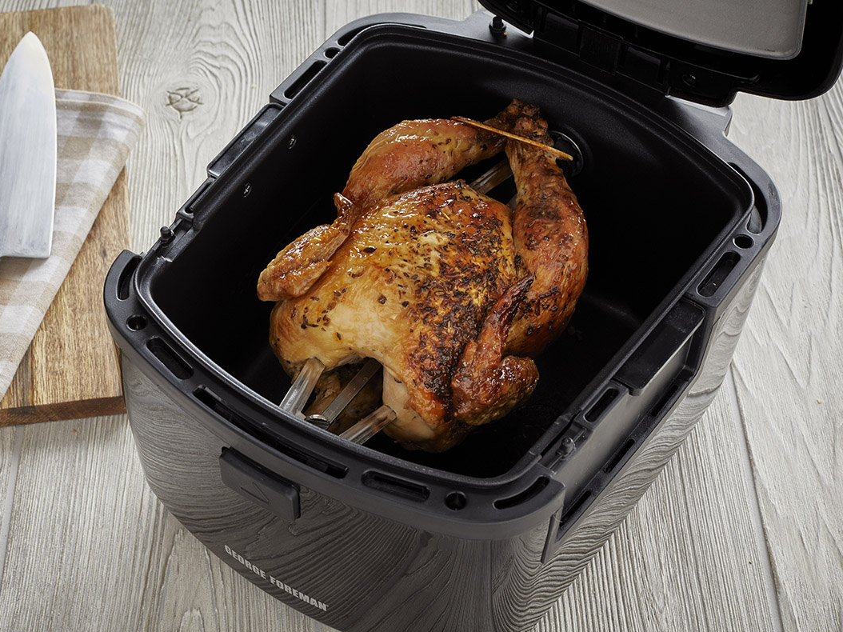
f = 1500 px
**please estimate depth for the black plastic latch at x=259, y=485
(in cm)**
About 82.2 centimetres from the camera.

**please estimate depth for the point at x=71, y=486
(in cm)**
About 106.7 centimetres from the camera.

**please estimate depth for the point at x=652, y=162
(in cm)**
About 95.9 centimetres from the camera.

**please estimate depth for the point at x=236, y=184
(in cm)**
About 91.4 centimetres from the camera.

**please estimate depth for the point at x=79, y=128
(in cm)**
About 118.0 centimetres from the camera.

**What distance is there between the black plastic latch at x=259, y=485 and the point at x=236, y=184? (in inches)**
The distance is about 7.8 inches.

